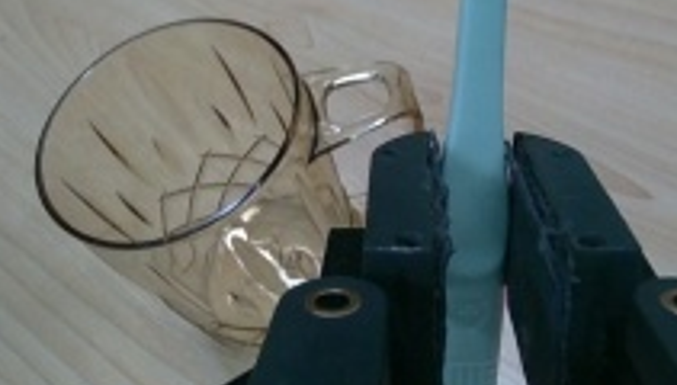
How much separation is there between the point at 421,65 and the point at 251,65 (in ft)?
0.375

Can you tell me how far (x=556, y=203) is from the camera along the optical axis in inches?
3.30

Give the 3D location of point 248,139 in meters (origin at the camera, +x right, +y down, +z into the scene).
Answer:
(-0.033, -0.020, 0.265)

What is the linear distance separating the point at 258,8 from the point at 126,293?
15.8cm

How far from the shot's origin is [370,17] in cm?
33.9

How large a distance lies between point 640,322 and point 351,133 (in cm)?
13.6

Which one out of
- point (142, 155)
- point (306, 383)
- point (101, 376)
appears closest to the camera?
point (306, 383)

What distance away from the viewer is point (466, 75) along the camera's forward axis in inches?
3.88

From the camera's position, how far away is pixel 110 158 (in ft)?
0.767

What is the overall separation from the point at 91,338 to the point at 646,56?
257 millimetres

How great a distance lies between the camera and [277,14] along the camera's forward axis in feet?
1.175

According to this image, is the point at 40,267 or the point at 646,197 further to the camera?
the point at 40,267

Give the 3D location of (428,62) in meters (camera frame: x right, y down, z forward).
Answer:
(0.042, -0.060, 0.316)

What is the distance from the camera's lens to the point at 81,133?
0.723ft

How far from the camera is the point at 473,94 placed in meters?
0.099

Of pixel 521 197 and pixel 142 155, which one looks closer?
pixel 521 197

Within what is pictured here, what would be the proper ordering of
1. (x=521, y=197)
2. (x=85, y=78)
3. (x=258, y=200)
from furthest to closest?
(x=85, y=78) > (x=258, y=200) > (x=521, y=197)

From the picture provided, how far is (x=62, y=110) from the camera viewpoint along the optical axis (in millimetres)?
213

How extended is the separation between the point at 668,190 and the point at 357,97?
0.131 meters

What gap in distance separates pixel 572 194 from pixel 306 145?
114 mm

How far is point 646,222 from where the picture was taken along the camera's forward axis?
25.0 cm

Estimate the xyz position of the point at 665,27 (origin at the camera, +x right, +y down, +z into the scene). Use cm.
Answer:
(14.5, -7.3, 29.1)

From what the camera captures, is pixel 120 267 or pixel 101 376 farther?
pixel 101 376
